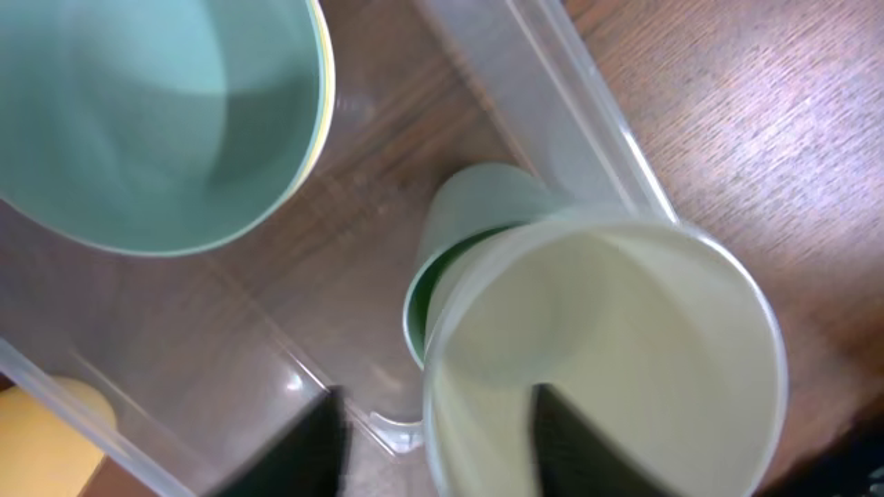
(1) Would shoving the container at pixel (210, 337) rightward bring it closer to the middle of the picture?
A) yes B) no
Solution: A
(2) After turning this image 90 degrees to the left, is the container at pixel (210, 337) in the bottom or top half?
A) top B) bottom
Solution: B
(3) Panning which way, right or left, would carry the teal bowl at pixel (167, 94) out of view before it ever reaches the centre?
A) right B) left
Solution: A
